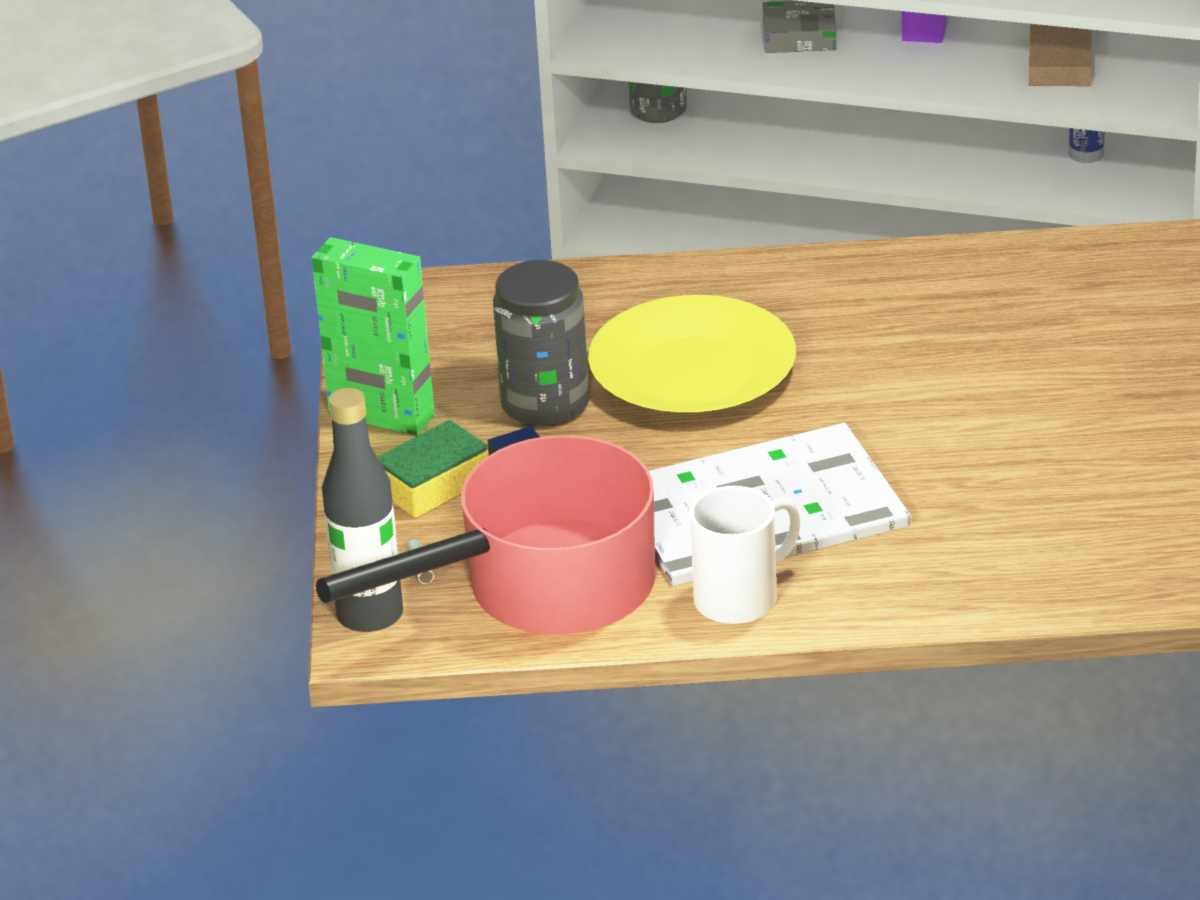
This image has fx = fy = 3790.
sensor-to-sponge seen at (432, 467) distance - 347 cm
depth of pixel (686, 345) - 367 cm
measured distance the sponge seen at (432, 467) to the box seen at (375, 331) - 15 cm
